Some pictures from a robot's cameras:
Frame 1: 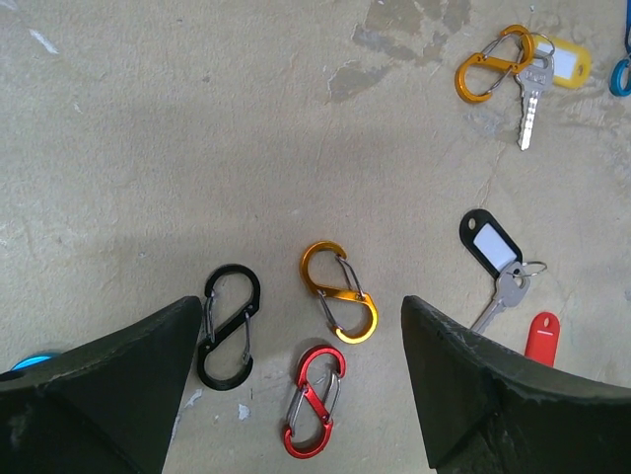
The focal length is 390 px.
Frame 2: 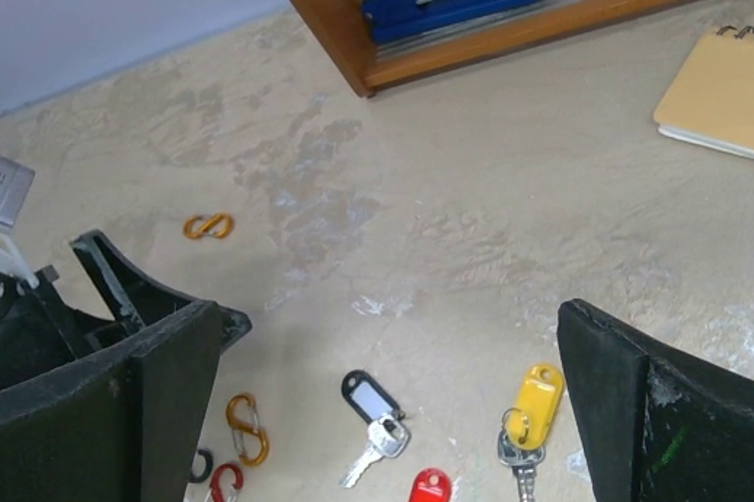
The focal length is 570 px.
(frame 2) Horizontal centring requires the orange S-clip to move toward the right.
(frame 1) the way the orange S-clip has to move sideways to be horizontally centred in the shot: left.
